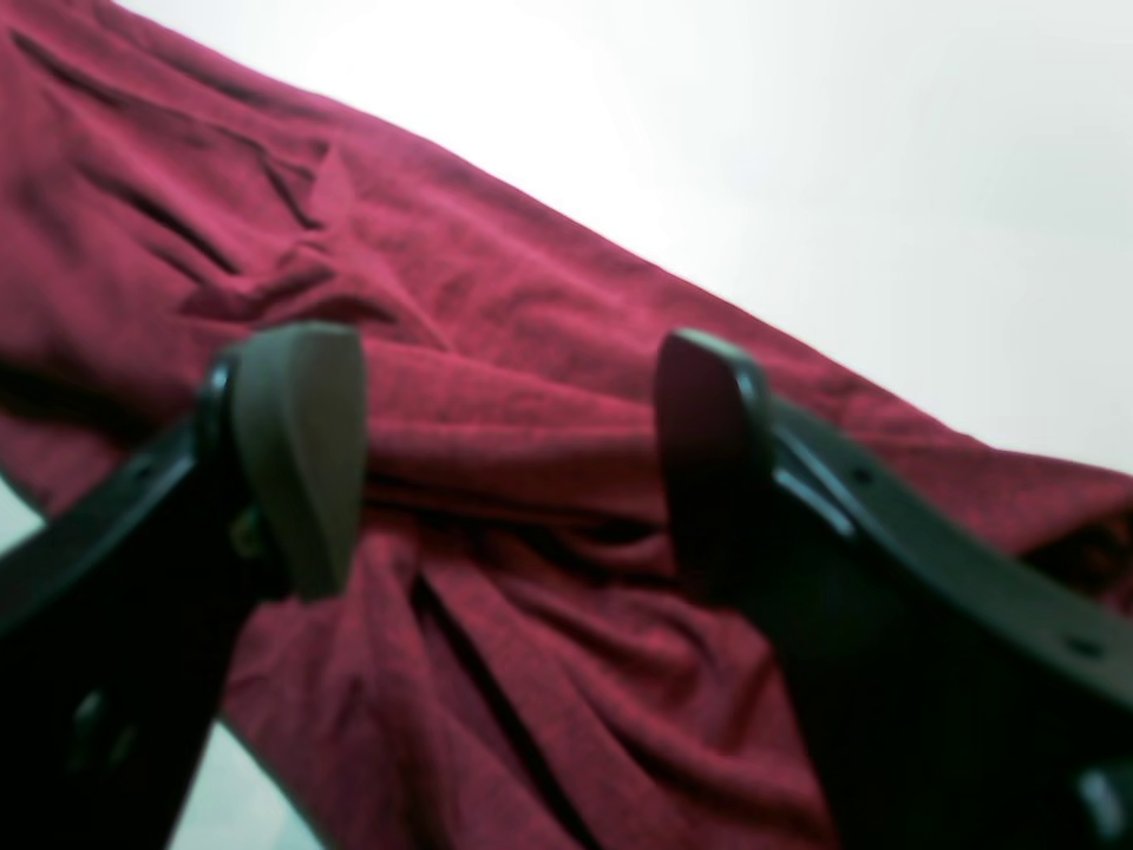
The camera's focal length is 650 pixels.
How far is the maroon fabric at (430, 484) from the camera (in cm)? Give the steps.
True size ≈ 19.3 cm
Edges: (288, 788), (557, 215)
Apparent size = √((557 − 288)² + (788 − 215)²) = 633 px
Depth = focal length × true size / apparent size = 650 × 19.3 / 633 = 19.8 cm
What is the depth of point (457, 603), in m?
0.18
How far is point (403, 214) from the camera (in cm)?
23.1
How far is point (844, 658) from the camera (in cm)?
7.1
